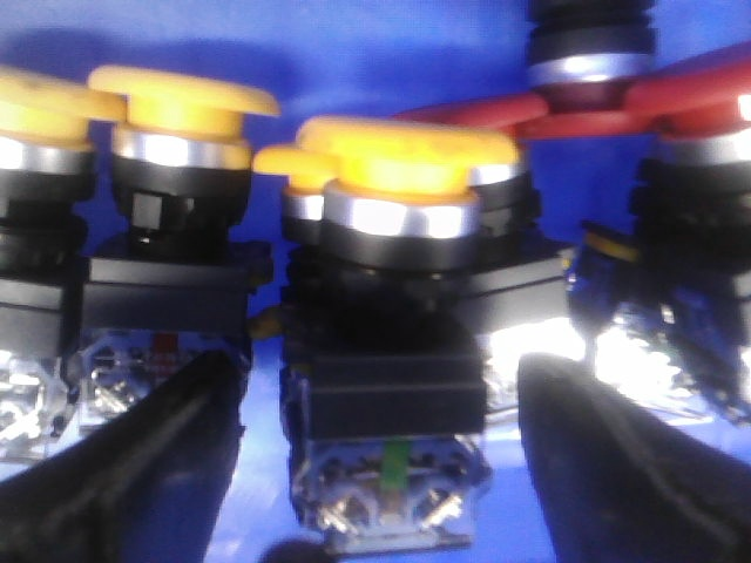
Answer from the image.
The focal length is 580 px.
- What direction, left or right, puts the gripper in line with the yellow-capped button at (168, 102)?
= left
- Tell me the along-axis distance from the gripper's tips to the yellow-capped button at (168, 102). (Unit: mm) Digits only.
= 11
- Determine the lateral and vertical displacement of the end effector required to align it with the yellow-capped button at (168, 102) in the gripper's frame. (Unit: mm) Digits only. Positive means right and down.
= -37, -61
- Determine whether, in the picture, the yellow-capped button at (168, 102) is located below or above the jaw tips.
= above
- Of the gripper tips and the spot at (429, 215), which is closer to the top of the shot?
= the spot at (429, 215)
